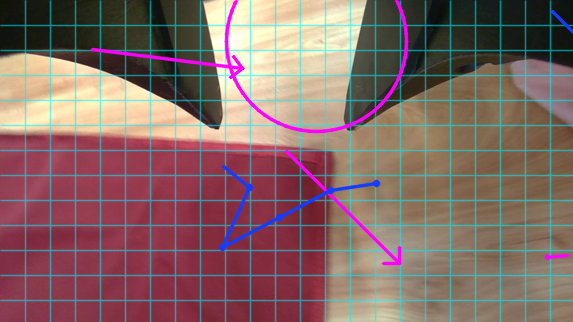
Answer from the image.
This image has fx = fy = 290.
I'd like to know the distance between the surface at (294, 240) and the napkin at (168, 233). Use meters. 0.089
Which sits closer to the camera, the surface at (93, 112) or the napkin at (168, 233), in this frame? napkin at (168, 233)
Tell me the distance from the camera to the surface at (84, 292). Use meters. 0.198
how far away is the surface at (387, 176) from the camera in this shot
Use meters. 0.191
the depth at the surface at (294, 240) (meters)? 0.187
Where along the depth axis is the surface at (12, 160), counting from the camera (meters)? 0.251
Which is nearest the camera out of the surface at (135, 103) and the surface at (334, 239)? surface at (334, 239)
